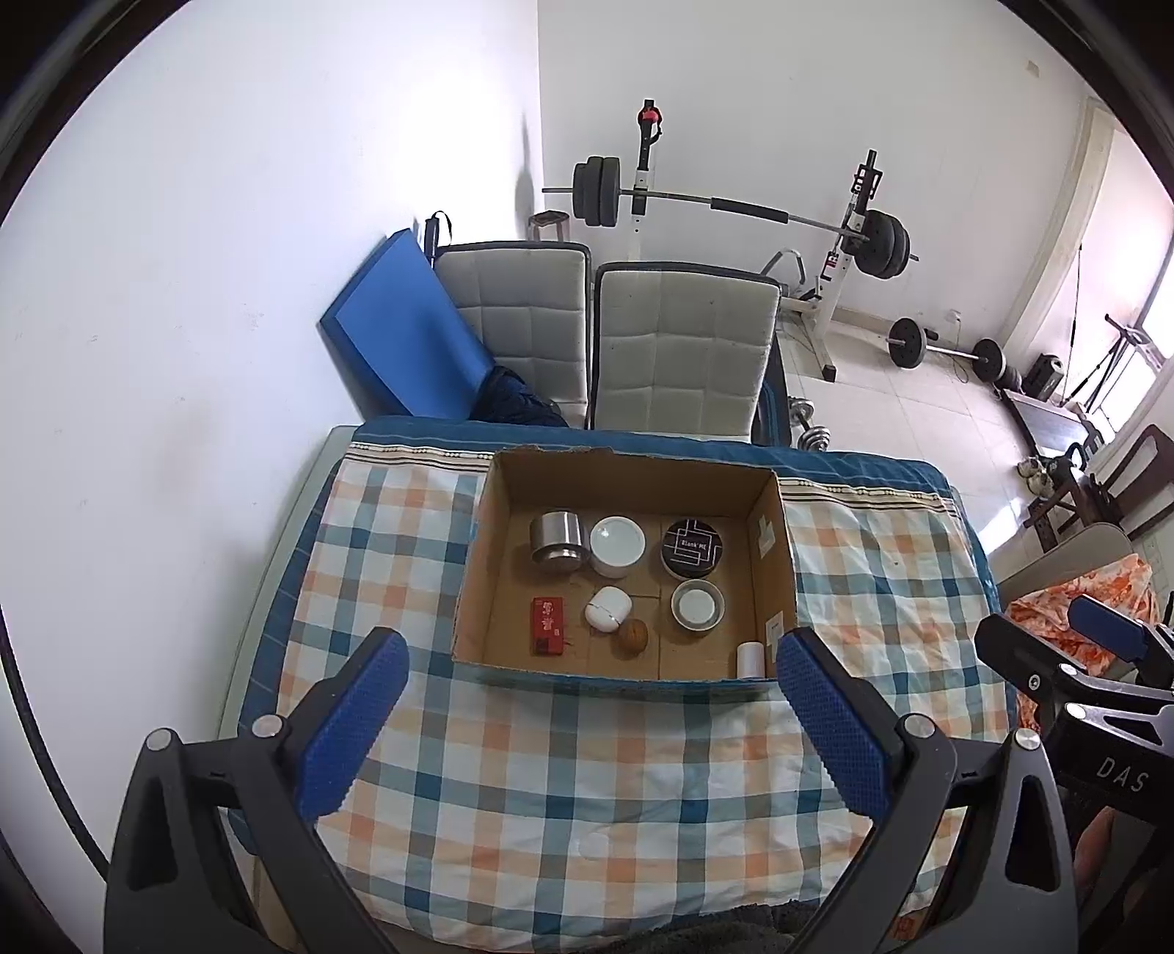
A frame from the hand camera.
- Is the white round jar thinner than 5.1 centimetres in width? (yes/no)
- no
- The gripper's maximum opening is 8.4 centimetres. Is the steel tin at pixel (558, 540) narrow enough to go between the fingers? (yes/no)
- yes
- If the white earbud case at pixel (607, 610) marks the destination, how far should the cardboard box at pixel (771, 507) travel left/right, up/down and forward/back as the camera sees it?
- left by 19.5 centimetres; down by 11.6 centimetres; back by 0.3 centimetres
- What should the robot do to move the cardboard box at pixel (771, 507) to where the black round tin at pixel (692, 547) is? Give the distances along the camera's left/right, up/down and forward/back.
- left by 9.1 centimetres; down by 4.9 centimetres; forward by 3.0 centimetres
- Does the steel tin at pixel (558, 540) appear to the left or to the right of the small white cylinder in the frame?
- left
- quick one: does the cardboard box at pixel (771, 507) move right or left to get to the red box at pixel (547, 624)?
- left
- Toward the white round jar at pixel (618, 545), how far does the black round tin at pixel (692, 547) need to go in each camera direction: left/right, up/down, forward/back?
- left by 9.0 centimetres; up by 0.4 centimetres; back by 0.5 centimetres
- So if the small white cylinder at pixel (750, 659) were to go to where the grey-rimmed dish at pixel (698, 604) is, what's that move in the camera's left/right, up/down and forward/back?
- left by 5.5 centimetres; up by 5.8 centimetres; forward by 4.1 centimetres
